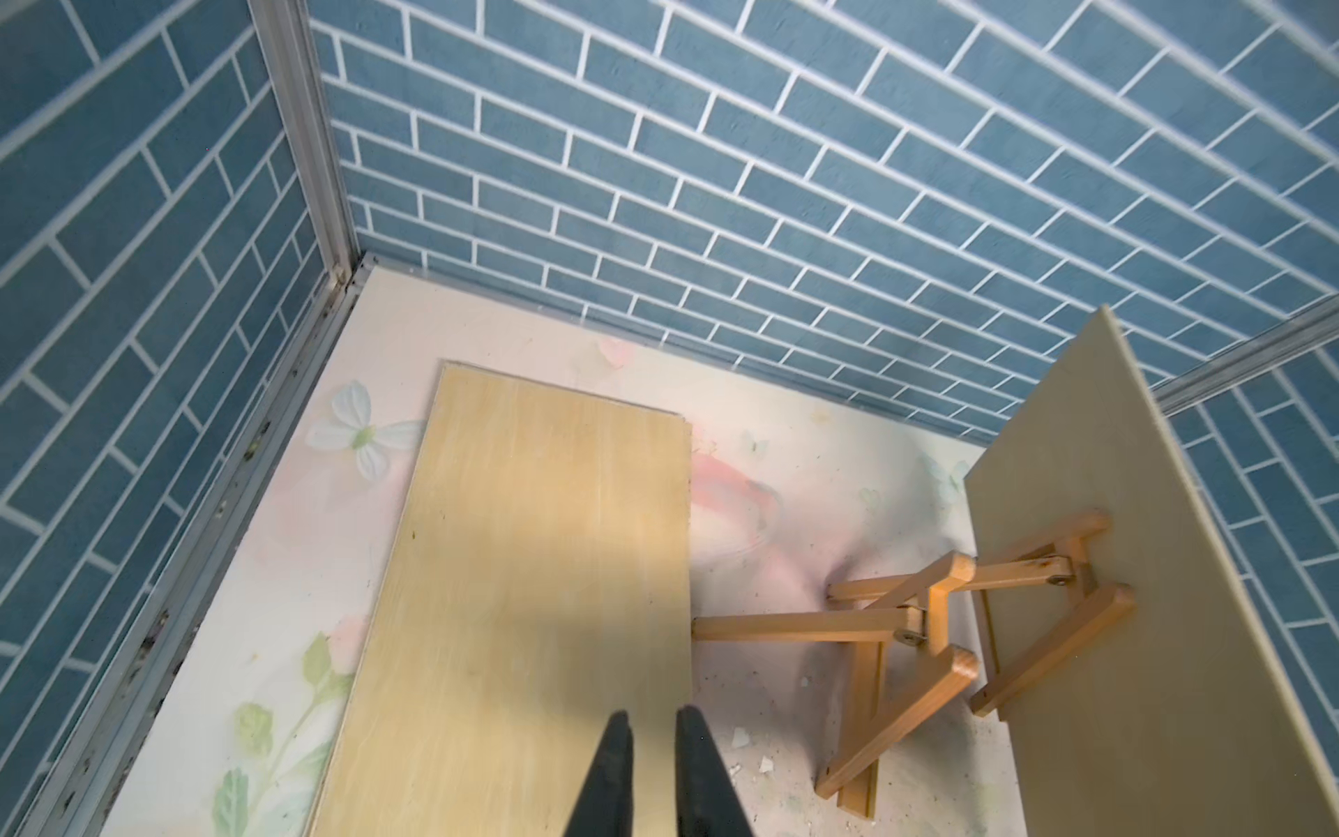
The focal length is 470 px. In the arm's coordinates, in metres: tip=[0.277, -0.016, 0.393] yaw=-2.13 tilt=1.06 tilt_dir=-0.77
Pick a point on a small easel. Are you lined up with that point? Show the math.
Small easel: at (904, 614)
Going straight down, the gripper lands at: (499, 747)
Gap right in the picture ≈ 0.259 m
Gap up in the picture ≈ 0.077 m
Picture right, in the arm's axes = (cos(yaw), sin(yaw)) = (cos(-2.13), sin(-2.13)) = (-0.531, -0.848)
Picture up, in the arm's axes = (-sin(yaw), cos(yaw)) = (0.848, -0.531)
Move = gap right · picture right + gap up · picture up = 0.259 · (-0.531, -0.848) + 0.077 · (0.848, -0.531) = (-0.072, -0.261) m
Goal = tip + move = (0.277, -0.016) + (-0.072, -0.261) = (0.205, -0.277) m
Distance to move = √((-0.072)² + (-0.261)²) = 0.271 m
Lined up (within 0.02 m)? 0.271 ≥ 0.02, so no
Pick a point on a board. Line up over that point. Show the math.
Board: at (527, 632)
Going straight down, the gripper lands at: (499, 747)
Gap right in the picture ≈ 0.011 m
Gap up in the picture ≈ 0.088 m
Picture right, in the arm's axes = (cos(yaw), sin(yaw)) = (cos(-2.13), sin(-2.13)) = (-0.531, -0.848)
Picture up, in the arm's axes = (-sin(yaw), cos(yaw)) = (0.848, -0.531)
Move = gap right · picture right + gap up · picture up = 0.011 · (-0.531, -0.848) + 0.088 · (0.848, -0.531) = (0.069, -0.056) m
Goal = tip + move = (0.277, -0.016) + (0.069, -0.056) = (0.346, -0.072) m
Distance to move = √(0.069² + (-0.056)²) = 0.089 m
Lined up before moving (within 0.02 m)? 0.089 ≥ 0.02, so no
